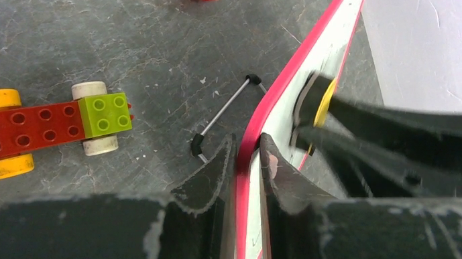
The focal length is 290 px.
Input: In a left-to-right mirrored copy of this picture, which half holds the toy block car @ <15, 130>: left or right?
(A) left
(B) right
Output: B
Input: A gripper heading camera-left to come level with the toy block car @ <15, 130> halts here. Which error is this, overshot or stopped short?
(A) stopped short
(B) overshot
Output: A
